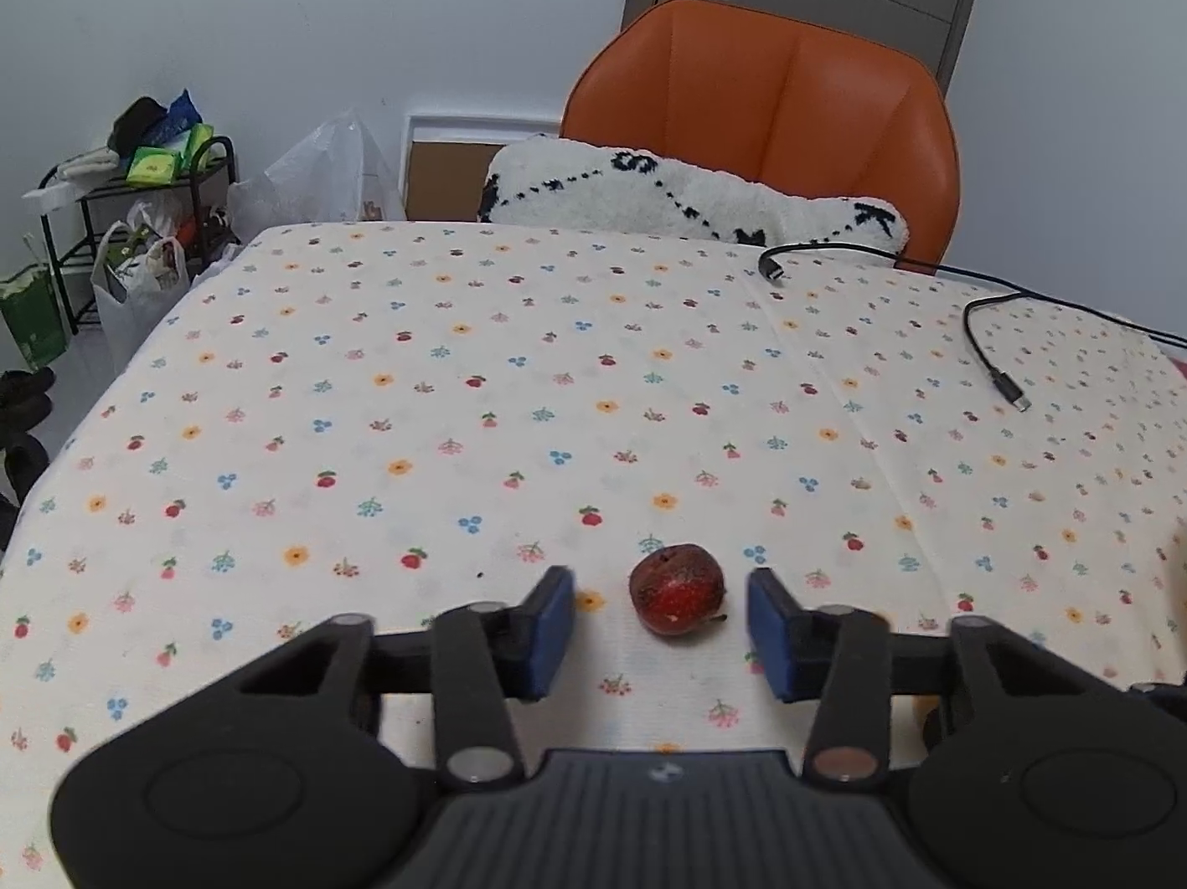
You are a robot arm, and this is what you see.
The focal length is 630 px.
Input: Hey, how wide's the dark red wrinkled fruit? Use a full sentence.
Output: The span of the dark red wrinkled fruit from edge to edge is 25 mm.
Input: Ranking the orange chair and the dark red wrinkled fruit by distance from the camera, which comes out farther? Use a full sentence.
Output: Of the two, the orange chair and the dark red wrinkled fruit, the farther is the orange chair.
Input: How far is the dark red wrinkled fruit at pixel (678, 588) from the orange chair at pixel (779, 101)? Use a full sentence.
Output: The Euclidean distance from the dark red wrinkled fruit to the orange chair measures 729 mm.
